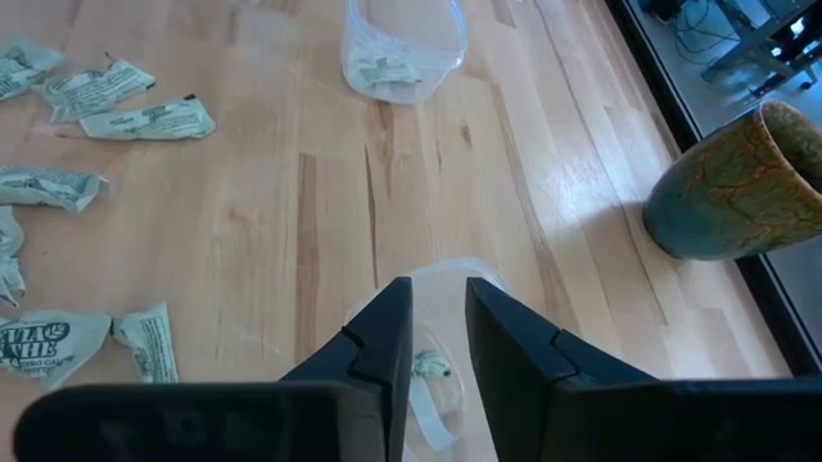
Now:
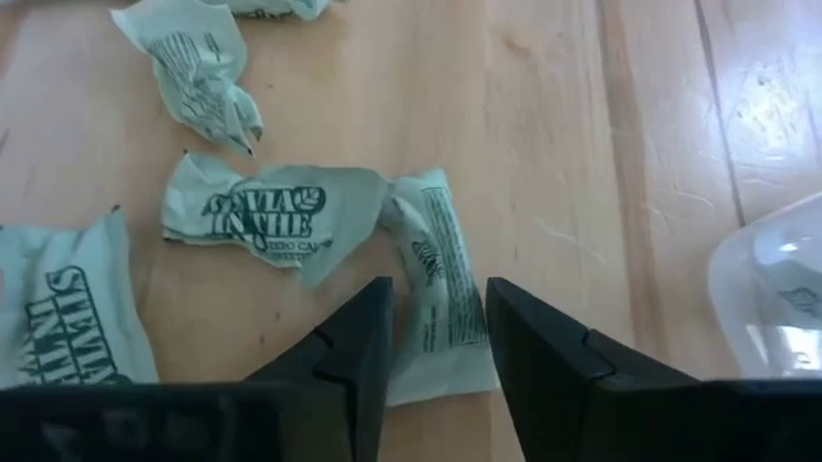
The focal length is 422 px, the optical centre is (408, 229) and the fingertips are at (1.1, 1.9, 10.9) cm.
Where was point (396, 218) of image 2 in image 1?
[123, 339]
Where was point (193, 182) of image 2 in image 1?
out of view
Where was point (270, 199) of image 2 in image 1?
[26, 334]
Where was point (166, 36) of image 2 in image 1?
out of view
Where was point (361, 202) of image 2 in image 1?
[94, 331]
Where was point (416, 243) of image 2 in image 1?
[136, 355]
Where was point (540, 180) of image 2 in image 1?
[240, 302]
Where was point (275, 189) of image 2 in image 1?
[31, 327]
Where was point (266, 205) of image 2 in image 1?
[22, 338]
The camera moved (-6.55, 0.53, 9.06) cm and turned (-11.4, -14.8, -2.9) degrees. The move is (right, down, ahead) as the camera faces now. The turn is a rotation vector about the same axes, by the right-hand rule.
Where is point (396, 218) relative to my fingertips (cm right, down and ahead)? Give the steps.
Match in image 1: (123, 339)
Lens distortion: small
Without the rotation = (123, 339) rotated by (11.4, 14.8, 2.9) degrees = (264, 235)
Parallax in x = 264 - 396 = -132 px
Pixels from centre = 264 - 408 = -144 px
Depth = (focal length * move right - pixels from centre * move ahead) / parallax = (422 * (-6.55) - (-144) * 9.06) / (-132) = (-2764.1 - (-1304.64)) / (-132) = -1459.46 / (-132) = 11.1 cm
Right of the camera = (x - centre x) * depth / focal length = (396 - 408) * 11.1 / 422 = -0.3 cm
Down from the camera = (y - centre y) * depth / focal length = (218 - 229) * 11.1 / 422 = -0.3 cm
Offset = (right, down, depth) - fingertips = (-0.3, -0.3, 11.1) - (1.1, 1.9, 10.9) = (-1.4, -2.2, 0.2) cm
Between the fingers? no
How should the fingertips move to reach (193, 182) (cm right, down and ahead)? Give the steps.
Match in image 1: out of view, so can't triangulate
Depth ~ 9.9 cm
Right of the camera = (x - centre x) * depth / focal length = (193 - 408) * 9.9 / 422 = -5.0 cm
Down from the camera = (y - centre y) * depth / focal length = (182 - 229) * 9.9 / 422 = -1.1 cm
Offset = (right, down, depth) - fingertips = (-5.0, -1.1, 9.9) - (1.1, 1.9, 10.9) = (-6.1, -3.0, -1.0) cm
Between the fingers? no
